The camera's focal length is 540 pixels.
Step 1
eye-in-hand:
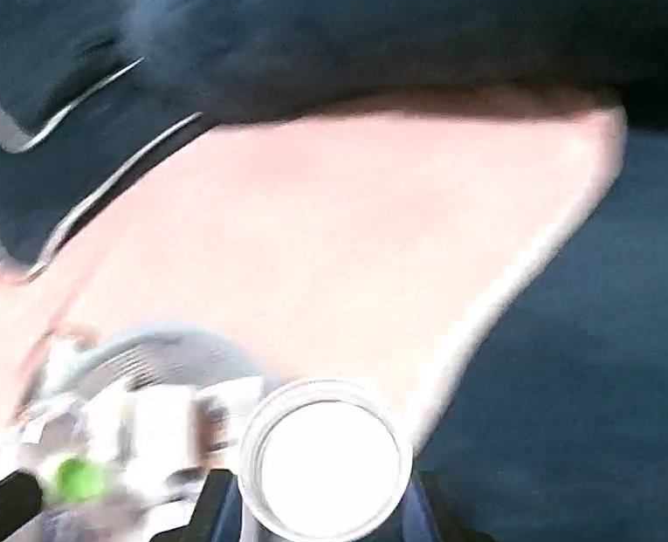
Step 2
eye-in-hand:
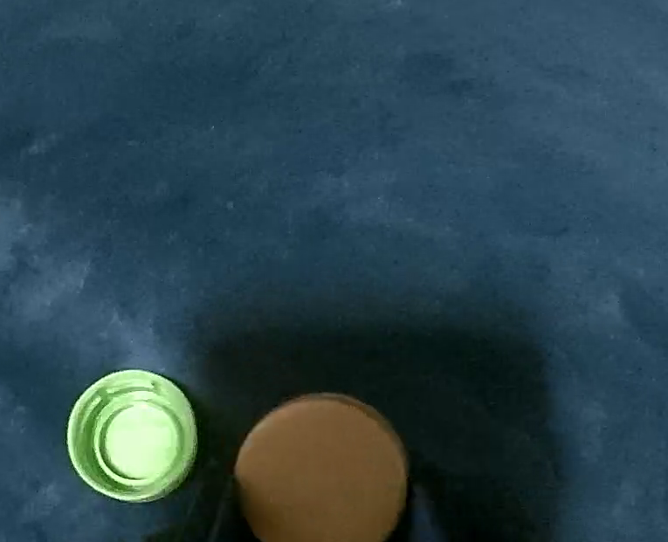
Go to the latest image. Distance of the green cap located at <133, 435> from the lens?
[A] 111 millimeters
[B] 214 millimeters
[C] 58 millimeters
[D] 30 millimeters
A
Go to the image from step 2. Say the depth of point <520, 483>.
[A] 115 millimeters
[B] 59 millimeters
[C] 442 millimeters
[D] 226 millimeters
A
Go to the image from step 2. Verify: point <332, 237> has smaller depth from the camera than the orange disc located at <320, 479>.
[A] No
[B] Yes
A
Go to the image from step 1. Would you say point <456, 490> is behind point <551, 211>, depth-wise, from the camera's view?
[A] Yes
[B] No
B
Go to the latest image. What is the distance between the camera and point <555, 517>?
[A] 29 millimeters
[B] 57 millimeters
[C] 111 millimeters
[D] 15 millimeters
C
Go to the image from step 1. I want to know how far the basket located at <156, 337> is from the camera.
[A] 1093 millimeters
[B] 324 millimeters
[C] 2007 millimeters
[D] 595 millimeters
B
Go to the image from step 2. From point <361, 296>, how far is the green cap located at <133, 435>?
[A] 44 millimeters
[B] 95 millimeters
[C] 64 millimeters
C
